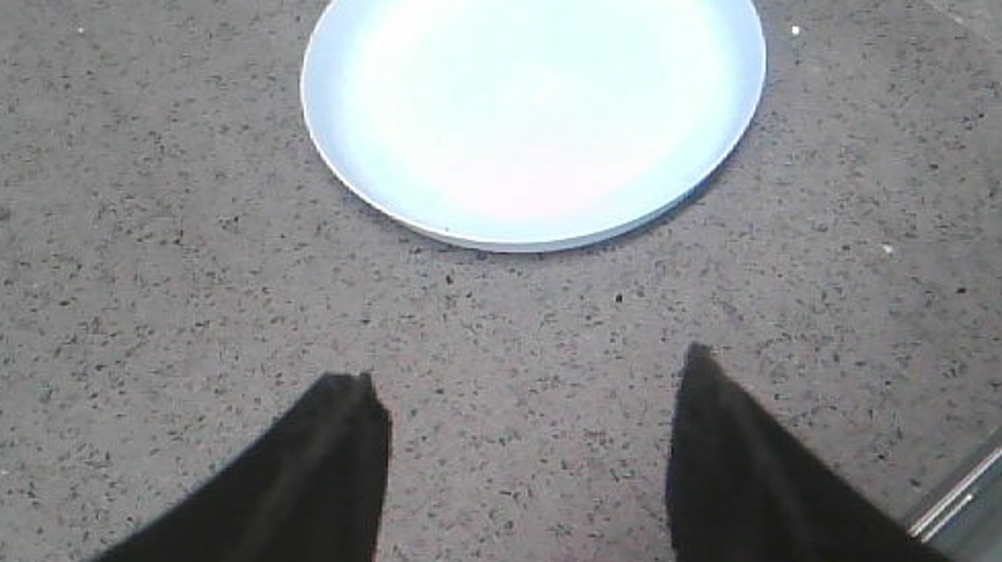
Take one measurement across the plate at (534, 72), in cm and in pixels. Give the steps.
True size ≈ 18.0 cm
Opposite edges: (302, 77), (762, 77)
Size in pixels = 762 − 302 = 460 px
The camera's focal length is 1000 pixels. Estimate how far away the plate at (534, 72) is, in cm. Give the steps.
Distance from the camera = focal length × true size ÷ size in pixels = 1000 × 18.0 ÷ 460 = 39.1 cm
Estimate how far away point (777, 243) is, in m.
0.359
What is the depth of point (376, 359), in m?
0.345
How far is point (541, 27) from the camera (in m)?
0.429
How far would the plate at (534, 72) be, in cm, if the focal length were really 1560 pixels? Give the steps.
Distance from the camera = focal length × true size ÷ size in pixels = 1560 × 18.0 ÷ 460 = 61.0 cm
